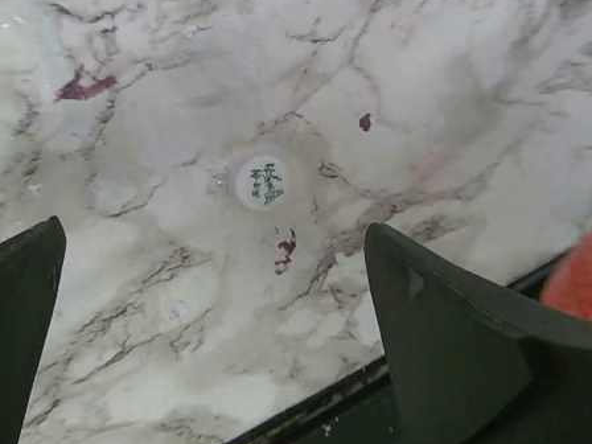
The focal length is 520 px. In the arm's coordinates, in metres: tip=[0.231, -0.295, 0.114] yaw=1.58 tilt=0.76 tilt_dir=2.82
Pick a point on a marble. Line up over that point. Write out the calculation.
Marble: at (444, 4)
Spot straight below the gripper: (156, 173)
Gap right in the image ≈ 0.161 m
Gap up in the image ≈ 0.087 m
Image right, in the arm's axes = (cos(yaw), sin(yaw)) = (cos(1.58), sin(1.58)) = (-0.009, 1.000)
Image up, in the arm's axes = (-sin(yaw), cos(yaw)) = (-1.000, -0.009)
Move = gap right × image right + gap up × image up = 0.161 × (-0.009, 1.000) + 0.087 × (-1.000, -0.009) = (-0.088, 0.160) m
Goal = tip + move = (0.231, -0.295) + (-0.088, 0.160) = (0.143, -0.135) m
Length of the move = √((-0.088)² + 0.160²) = 0.183 m
Lined up already (within 0.02 m)? 0.183 ≥ 0.02, so no
